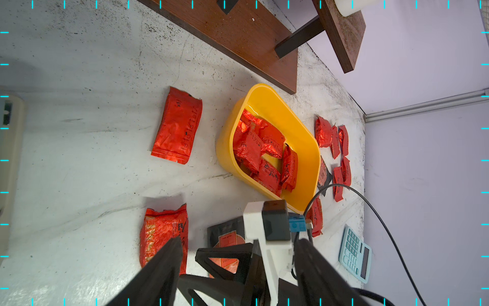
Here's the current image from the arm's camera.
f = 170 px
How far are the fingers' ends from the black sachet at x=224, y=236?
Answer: 224 mm
